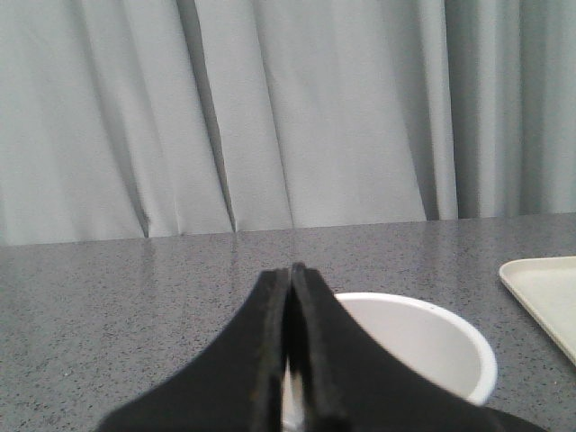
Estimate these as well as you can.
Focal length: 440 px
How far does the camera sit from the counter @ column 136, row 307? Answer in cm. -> Estimated at 43.8 centimeters.
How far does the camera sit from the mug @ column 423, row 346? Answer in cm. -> Estimated at 19.6 centimeters.
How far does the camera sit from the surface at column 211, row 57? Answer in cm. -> Estimated at 59.3 centimeters.
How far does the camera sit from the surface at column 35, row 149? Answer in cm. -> Estimated at 66.4 centimeters.
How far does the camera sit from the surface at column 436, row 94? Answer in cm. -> Estimated at 59.4 centimeters.
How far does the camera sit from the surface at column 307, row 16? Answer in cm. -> Estimated at 59.4 centimeters.
